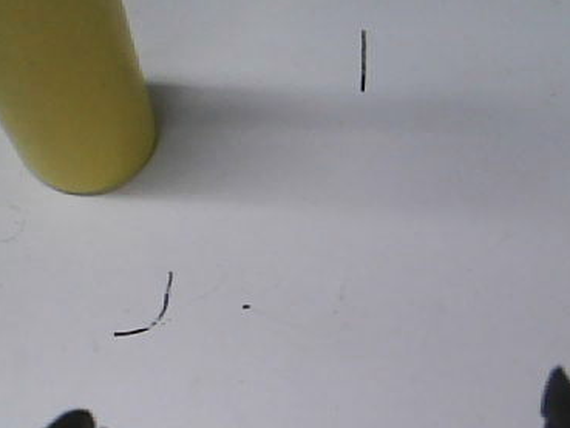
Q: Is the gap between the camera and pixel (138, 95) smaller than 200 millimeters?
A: No
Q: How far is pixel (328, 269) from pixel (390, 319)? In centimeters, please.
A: 3.5 centimeters
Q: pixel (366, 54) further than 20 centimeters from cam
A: Yes
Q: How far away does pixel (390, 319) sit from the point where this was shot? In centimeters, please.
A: 32.5 centimeters
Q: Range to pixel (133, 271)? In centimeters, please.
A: 33.6 centimeters
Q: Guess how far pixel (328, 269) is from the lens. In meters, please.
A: 0.336 meters
